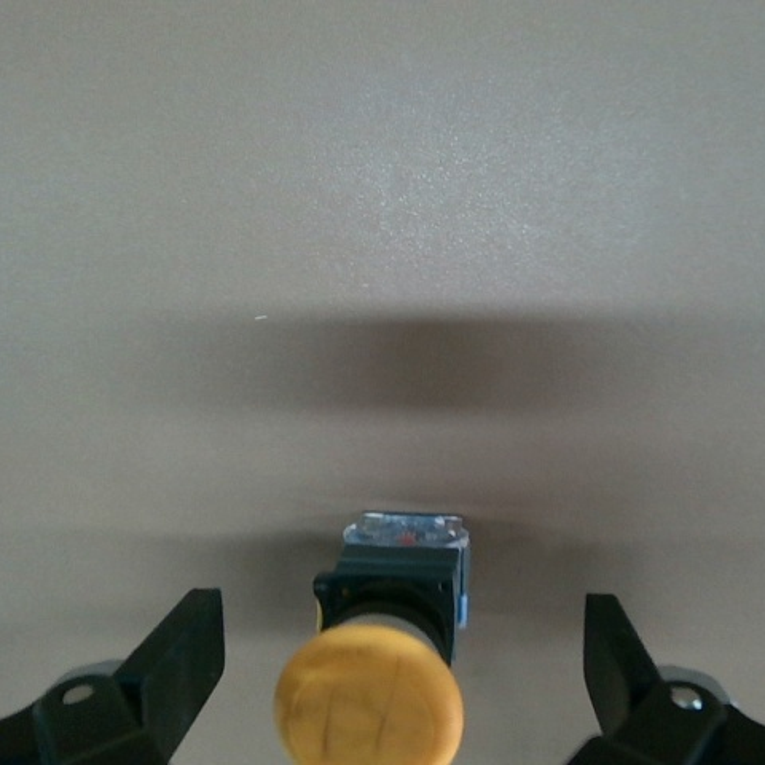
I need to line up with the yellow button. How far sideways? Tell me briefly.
It's 0.006m to the left.

